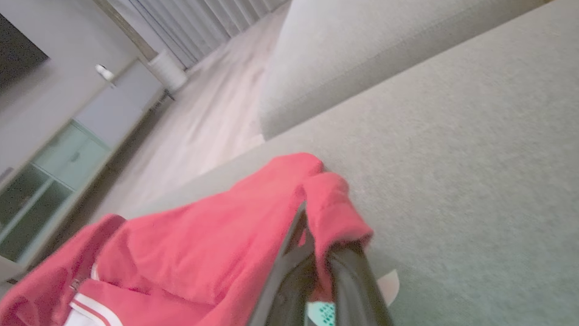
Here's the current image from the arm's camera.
(1) i need the depth for the spot at pixel (14, 315)
Answer in metres.
Solution: Depth: 0.39 m.
(2) Given the spot at pixel (28, 215) and the spot at pixel (25, 113), return the one farther from the camera.
Solution: The spot at pixel (25, 113) is deeper.
(3) Looking at this photo, what's the depth of the spot at pixel (163, 3) in metres?
Solution: 3.72 m.
(4) Between the spot at pixel (235, 81) and the spot at pixel (203, 102), what's the distance in metres?
Solution: Straight line: 0.33 m.
